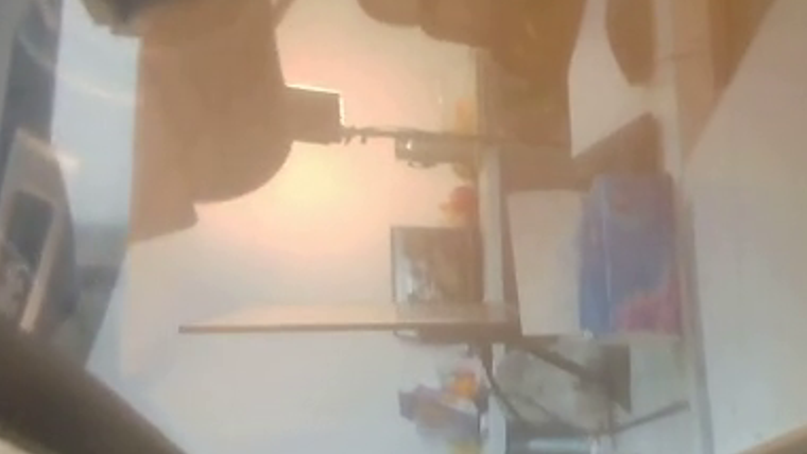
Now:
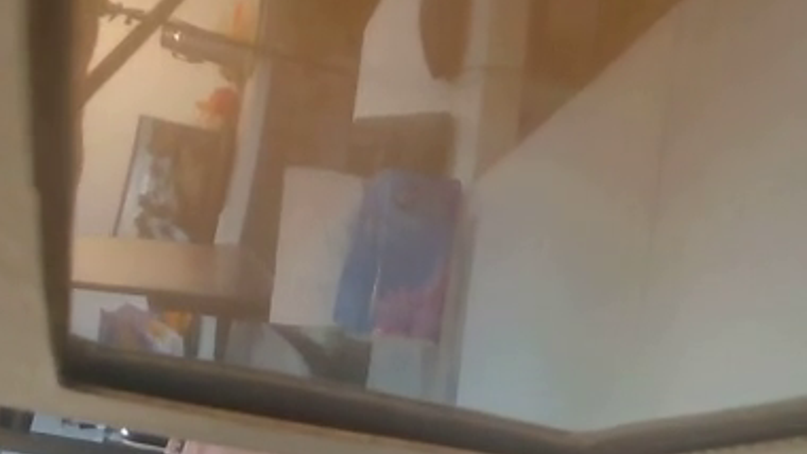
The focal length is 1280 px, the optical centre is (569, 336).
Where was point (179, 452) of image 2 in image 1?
out of view
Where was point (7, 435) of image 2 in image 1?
out of view
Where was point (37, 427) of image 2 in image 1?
out of view
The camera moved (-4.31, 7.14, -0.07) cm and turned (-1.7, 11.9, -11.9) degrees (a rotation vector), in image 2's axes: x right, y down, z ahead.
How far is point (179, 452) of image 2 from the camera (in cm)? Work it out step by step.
Match in image 1: out of view, so can't triangulate
Estimated depth ≈ 121.1 cm
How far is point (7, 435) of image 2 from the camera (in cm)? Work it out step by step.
Match in image 1: out of view, so can't triangulate
Estimated depth ≈ 173.4 cm
